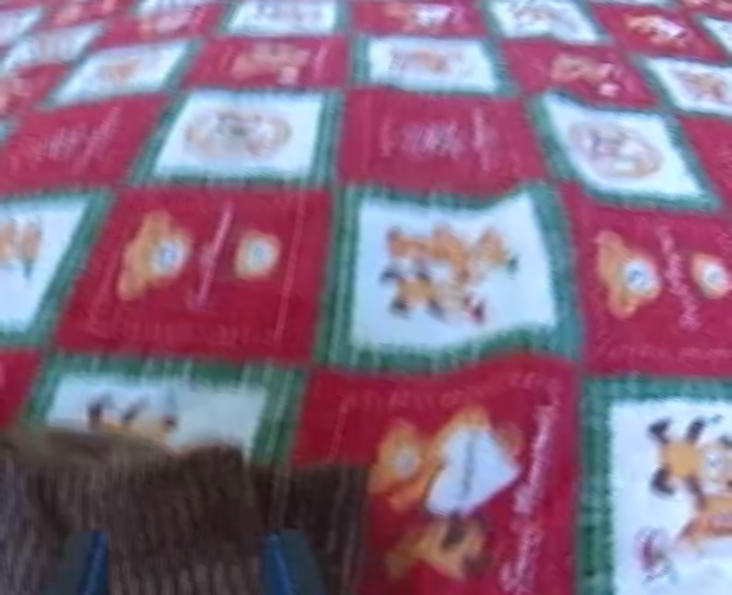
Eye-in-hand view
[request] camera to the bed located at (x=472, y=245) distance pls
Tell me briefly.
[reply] 9.9 inches, roughly.
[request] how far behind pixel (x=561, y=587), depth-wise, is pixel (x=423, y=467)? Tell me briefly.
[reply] Approximately 1.0 inches.
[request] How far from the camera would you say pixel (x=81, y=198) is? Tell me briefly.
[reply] Maybe 10.9 inches.
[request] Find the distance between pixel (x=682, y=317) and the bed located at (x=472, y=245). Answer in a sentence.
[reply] It's about 3.4 inches.
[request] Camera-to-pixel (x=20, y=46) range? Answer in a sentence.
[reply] Its depth is about 18.7 inches.
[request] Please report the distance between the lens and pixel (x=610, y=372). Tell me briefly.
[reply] Around 8.2 inches.
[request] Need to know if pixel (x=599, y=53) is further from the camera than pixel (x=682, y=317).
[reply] yes
